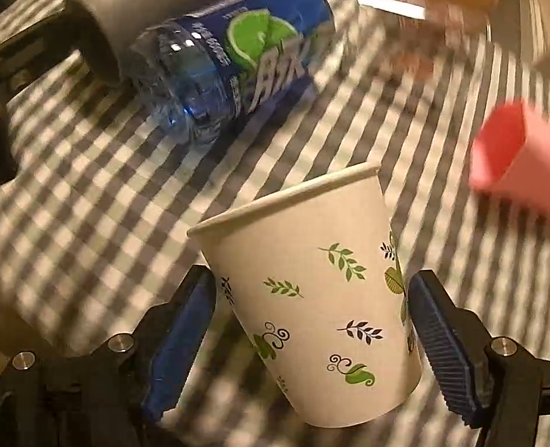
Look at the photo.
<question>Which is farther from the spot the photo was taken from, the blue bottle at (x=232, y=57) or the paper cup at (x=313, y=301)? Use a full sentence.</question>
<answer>In terms of distance to the camera, between the blue bottle at (x=232, y=57) and the paper cup at (x=313, y=301) the larger belongs to the blue bottle.</answer>
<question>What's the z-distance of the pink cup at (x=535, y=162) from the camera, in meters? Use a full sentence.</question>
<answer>The depth of the pink cup at (x=535, y=162) is 0.173 meters.</answer>
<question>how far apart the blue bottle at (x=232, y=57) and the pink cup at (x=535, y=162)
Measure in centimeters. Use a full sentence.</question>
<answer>A string stretched from the blue bottle at (x=232, y=57) to the pink cup at (x=535, y=162) would measure 18.3 centimeters.</answer>
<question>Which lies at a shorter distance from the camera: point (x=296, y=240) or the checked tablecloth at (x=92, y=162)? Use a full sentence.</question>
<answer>Checking point (x=296, y=240) against the checked tablecloth at (x=92, y=162), the one with less depth is point (x=296, y=240).</answer>
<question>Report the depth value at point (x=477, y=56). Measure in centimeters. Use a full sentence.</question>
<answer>In camera coordinates, point (x=477, y=56) has a depth of 27.4 centimeters.</answer>
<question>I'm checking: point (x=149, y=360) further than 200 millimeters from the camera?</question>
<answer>no</answer>
